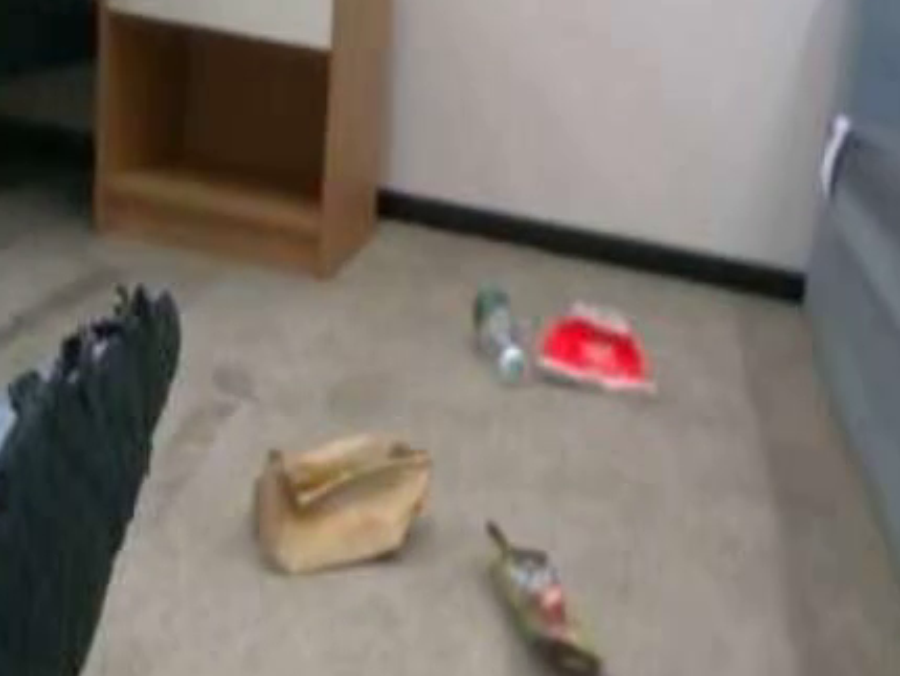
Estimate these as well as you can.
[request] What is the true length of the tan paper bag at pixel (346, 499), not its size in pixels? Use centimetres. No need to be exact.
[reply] 17 cm
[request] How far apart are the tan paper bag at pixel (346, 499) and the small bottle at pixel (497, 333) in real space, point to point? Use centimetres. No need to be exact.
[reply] 49 cm
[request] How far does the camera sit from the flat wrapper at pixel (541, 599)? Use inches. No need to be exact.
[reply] 37 in
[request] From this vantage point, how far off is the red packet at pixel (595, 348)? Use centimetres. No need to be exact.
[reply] 143 cm
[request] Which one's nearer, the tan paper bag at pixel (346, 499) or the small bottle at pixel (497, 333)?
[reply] the tan paper bag
